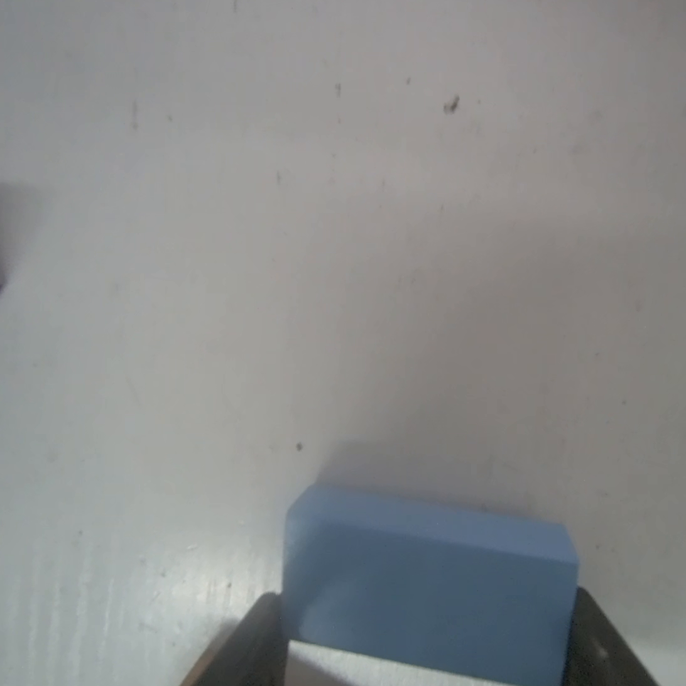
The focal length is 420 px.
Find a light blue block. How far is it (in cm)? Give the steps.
Location: (418, 582)
Edge pixels: (284, 562), (572, 611)
Size in pixels = √((572 - 284)² + (611 - 562)²) = 292 px
True size ≈ 5.5 cm
Distance = focal length × true size / size in pixels = 420 × 5.5 / 292 = 7.9 cm
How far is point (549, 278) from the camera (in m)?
0.093
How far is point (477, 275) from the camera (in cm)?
9.3
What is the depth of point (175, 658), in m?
0.104
